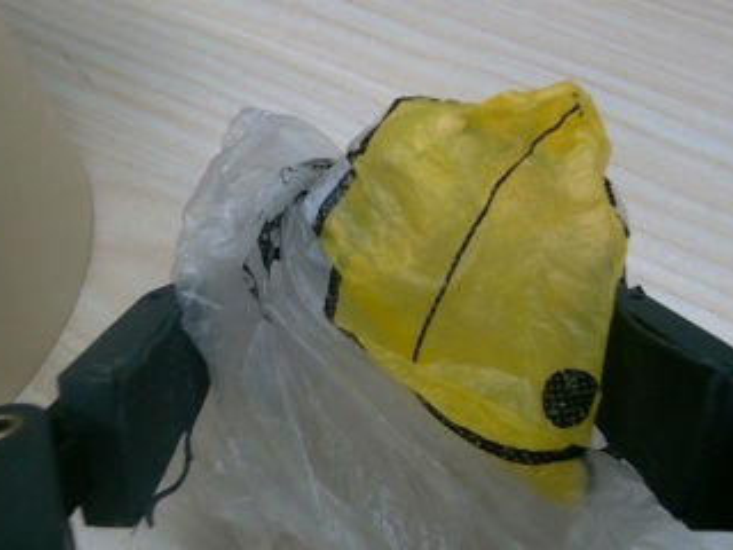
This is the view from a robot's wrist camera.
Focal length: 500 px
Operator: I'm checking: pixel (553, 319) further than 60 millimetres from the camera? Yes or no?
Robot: yes
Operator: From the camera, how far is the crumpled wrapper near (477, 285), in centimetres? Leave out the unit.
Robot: 7.9
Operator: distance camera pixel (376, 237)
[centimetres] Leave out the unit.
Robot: 8.0
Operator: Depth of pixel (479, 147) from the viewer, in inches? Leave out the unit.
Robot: 3.2
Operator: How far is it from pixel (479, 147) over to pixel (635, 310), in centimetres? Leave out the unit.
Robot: 3.6
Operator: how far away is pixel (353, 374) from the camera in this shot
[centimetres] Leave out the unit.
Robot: 8.1
